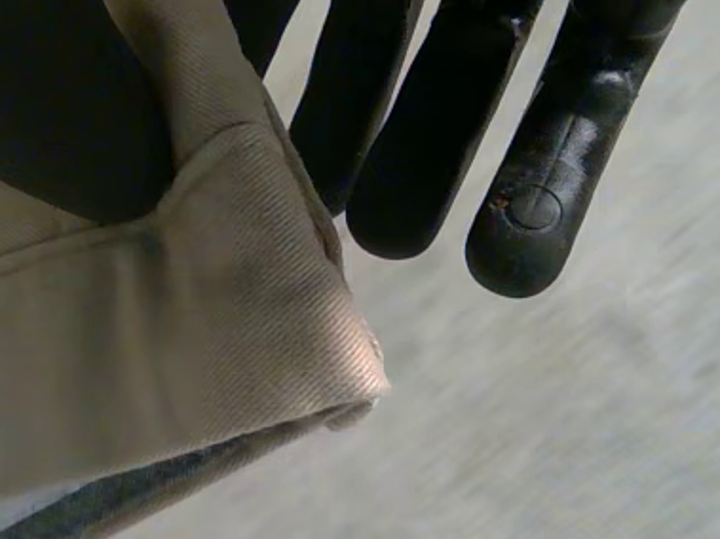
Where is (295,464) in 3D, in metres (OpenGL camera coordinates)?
(-0.061, -0.183, -0.700)

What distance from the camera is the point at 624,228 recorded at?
69.7cm

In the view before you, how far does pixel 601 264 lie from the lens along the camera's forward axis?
0.695 metres

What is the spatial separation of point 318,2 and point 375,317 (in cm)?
32.5

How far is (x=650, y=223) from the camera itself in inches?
27.39

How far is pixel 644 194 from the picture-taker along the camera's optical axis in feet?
2.295

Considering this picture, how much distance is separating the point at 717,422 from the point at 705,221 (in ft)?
0.575

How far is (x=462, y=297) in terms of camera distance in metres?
0.705

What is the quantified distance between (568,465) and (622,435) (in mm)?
53

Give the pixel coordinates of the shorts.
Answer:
[65, 336]

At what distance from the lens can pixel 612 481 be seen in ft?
2.197

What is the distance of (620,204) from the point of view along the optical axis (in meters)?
0.701

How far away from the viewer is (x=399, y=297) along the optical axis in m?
0.711

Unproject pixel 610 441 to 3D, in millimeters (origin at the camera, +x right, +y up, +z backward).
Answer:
(217, -150, -674)

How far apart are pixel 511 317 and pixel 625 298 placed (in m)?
0.100
